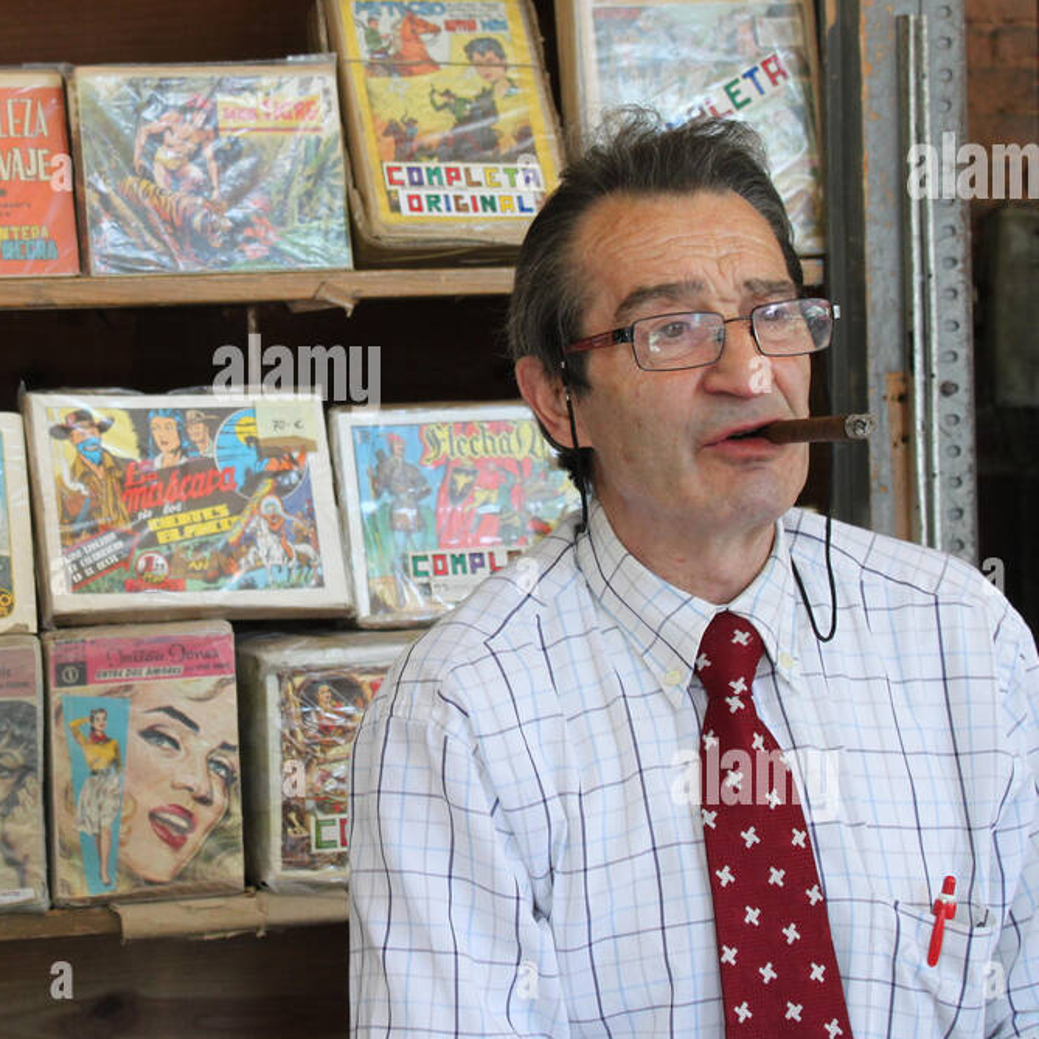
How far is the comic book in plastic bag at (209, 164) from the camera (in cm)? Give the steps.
Opposite edges: (77, 164), (345, 164)
Physical size ≈ 34.5 cm
Apparent size = 345 − 77 = 268 px
Focal length ≈ 1980 px
Depth = focal length × physical size / apparent size = 1980 × 34.5 / 268 = 254.9 cm
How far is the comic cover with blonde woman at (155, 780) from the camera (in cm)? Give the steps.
Opposite edges: (142, 624), (142, 899)
Physical size ≈ 34.0 cm
Apparent size = 899 − 624 = 275 px
Depth = focal length × physical size / apparent size = 1980 × 34.0 / 275 = 244.8 cm
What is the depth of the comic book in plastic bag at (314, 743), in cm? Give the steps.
Opposite edges: (324, 633), (324, 887)
Physical size ≈ 32.0 cm
Apparent size = 887 − 633 = 254 px
Depth = focal length × physical size / apparent size = 1980 × 32.0 / 254 = 249.4 cm
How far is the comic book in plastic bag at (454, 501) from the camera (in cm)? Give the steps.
Opposite edges: (339, 499), (578, 499)
Physical size ≈ 31.3 cm
Apparent size = 578 − 339 = 239 px
Depth = focal length × physical size / apparent size = 1980 × 31.3 / 239 = 259.3 cm
